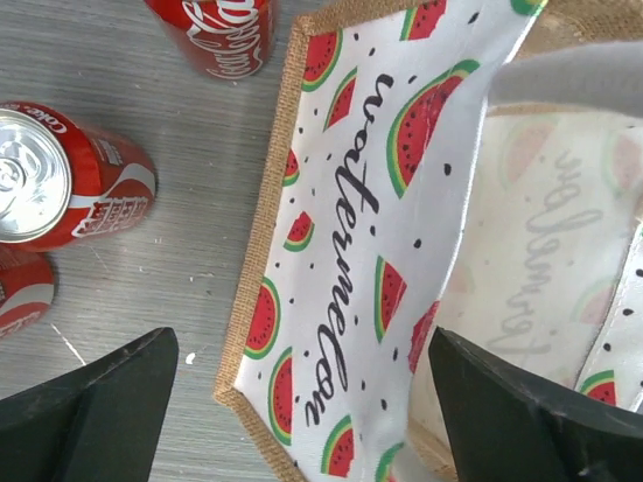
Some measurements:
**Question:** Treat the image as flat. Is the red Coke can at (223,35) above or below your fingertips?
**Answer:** above

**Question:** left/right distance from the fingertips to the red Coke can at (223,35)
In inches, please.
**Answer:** 1.4 in to the left

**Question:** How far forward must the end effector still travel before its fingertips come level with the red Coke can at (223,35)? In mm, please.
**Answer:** 133 mm

